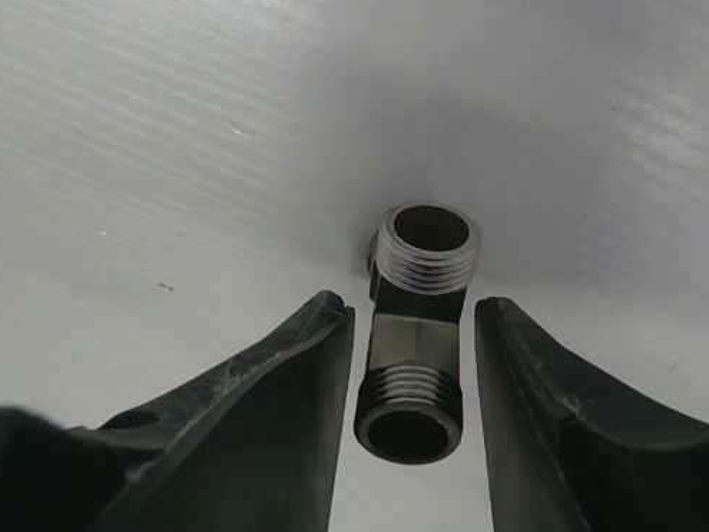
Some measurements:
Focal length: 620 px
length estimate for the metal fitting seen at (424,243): 2 inches
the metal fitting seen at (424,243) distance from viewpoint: 5 inches
